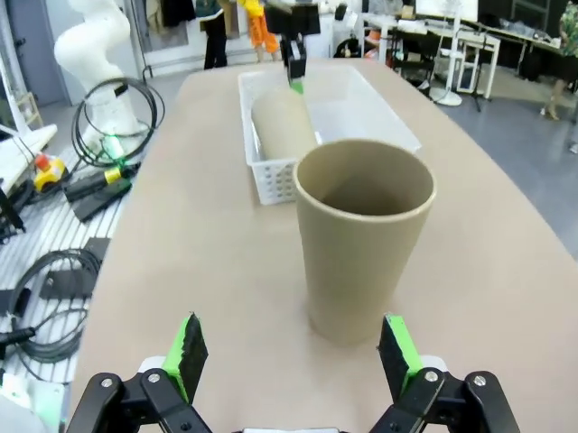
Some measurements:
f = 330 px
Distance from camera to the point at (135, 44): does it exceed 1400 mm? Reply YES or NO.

YES

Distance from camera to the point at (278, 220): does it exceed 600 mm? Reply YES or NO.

NO

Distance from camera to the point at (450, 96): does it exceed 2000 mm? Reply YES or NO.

YES

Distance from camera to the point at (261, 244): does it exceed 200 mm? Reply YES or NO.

YES

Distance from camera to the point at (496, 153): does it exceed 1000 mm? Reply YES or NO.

YES

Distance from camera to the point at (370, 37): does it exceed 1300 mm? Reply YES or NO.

YES

